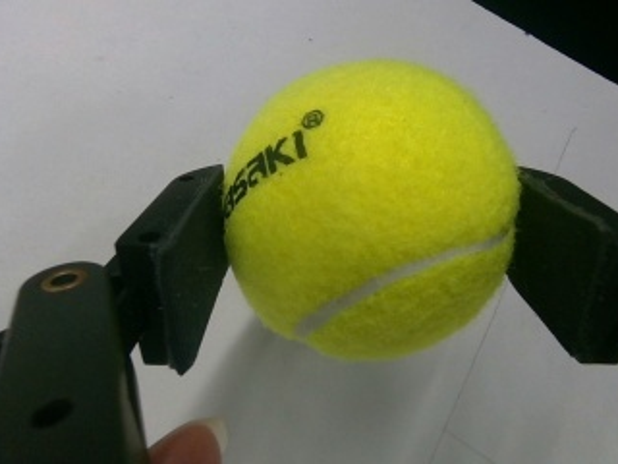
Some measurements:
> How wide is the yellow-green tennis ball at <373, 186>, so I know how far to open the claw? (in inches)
about 2.1 inches
